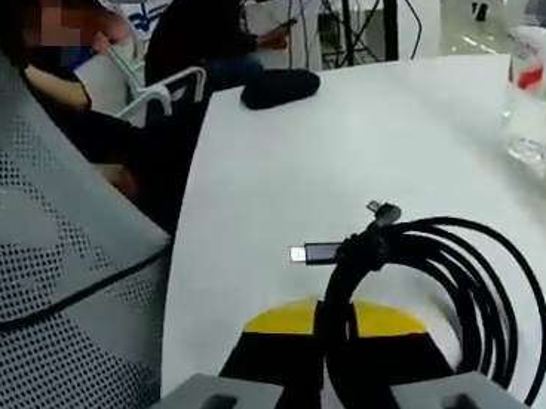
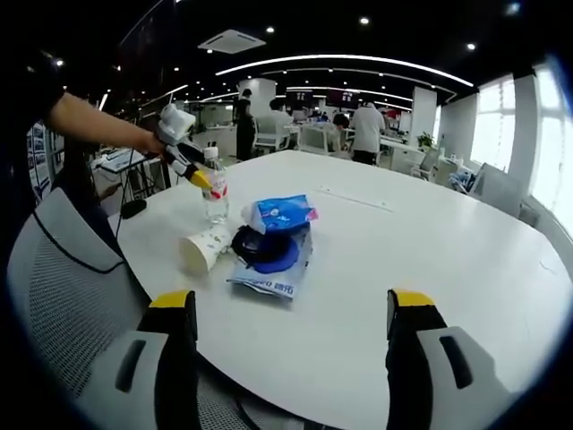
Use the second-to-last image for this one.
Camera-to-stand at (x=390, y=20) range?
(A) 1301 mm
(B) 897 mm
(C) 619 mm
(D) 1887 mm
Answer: (C) 619 mm
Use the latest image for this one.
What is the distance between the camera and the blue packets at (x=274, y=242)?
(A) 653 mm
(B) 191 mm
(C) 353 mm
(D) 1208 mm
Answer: (C) 353 mm
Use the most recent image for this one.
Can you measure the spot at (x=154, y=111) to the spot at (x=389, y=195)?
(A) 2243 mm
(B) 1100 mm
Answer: (B) 1100 mm
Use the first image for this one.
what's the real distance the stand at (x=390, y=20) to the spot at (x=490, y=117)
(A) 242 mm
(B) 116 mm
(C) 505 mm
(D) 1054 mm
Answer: (C) 505 mm
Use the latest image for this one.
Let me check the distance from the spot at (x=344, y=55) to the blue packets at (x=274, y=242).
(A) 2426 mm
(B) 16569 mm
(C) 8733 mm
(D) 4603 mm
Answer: (D) 4603 mm
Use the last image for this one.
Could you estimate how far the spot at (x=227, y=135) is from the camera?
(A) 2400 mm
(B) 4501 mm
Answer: (B) 4501 mm
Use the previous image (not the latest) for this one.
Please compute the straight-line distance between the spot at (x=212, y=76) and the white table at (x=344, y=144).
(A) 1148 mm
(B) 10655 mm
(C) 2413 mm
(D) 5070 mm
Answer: (A) 1148 mm
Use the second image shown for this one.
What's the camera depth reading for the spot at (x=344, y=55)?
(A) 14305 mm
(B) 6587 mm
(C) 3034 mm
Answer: (C) 3034 mm
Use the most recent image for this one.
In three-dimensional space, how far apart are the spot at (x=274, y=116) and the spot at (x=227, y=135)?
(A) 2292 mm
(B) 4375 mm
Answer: (A) 2292 mm
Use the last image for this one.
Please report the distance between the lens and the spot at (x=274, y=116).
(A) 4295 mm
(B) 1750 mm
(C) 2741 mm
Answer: (C) 2741 mm
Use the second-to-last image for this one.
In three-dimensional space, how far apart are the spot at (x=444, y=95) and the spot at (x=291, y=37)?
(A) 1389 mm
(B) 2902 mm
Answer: (A) 1389 mm
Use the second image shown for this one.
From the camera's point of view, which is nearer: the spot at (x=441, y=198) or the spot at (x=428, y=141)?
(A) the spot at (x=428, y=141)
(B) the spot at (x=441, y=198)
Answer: (B) the spot at (x=441, y=198)
